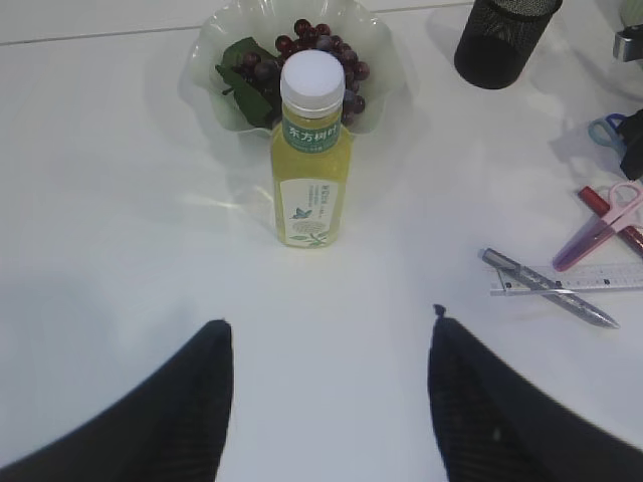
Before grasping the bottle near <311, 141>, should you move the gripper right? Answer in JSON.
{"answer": false}

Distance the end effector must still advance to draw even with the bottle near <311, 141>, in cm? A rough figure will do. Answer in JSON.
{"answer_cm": 23}

